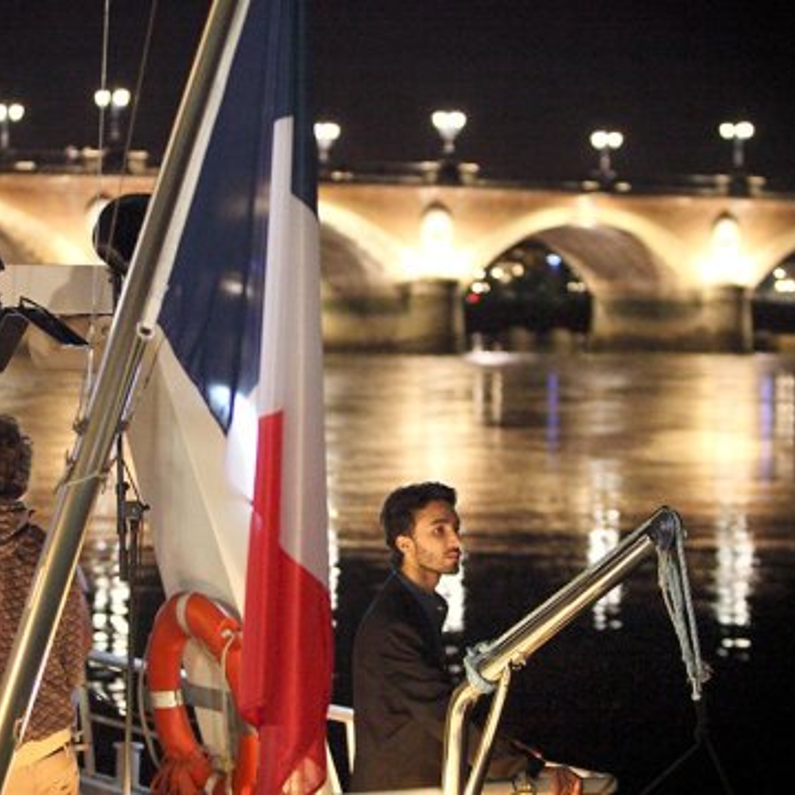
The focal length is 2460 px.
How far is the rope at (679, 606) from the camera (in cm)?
419.5
